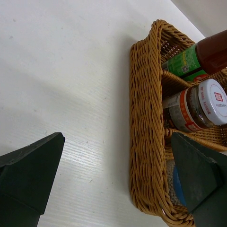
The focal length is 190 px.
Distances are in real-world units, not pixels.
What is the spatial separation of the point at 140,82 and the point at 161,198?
0.158 meters

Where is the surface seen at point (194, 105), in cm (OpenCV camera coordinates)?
(10.2, -1.0, 22.8)

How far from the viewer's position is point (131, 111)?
0.885 feet

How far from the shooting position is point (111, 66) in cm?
28.4

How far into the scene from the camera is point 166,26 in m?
0.293

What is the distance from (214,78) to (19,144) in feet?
1.368

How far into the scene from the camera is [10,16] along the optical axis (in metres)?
0.217

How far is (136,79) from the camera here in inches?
10.99

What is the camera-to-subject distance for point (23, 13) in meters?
0.227

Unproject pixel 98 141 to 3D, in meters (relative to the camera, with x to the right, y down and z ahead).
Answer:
(-0.018, 0.035, 0.232)

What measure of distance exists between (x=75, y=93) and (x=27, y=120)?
0.067 metres

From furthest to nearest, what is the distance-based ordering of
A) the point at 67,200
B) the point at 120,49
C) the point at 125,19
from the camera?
the point at 125,19, the point at 120,49, the point at 67,200

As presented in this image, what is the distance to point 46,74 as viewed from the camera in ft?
0.722

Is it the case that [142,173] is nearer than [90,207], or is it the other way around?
[90,207]

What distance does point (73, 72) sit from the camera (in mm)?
241

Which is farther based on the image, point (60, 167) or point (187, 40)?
point (187, 40)

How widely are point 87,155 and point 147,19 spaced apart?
0.312 metres
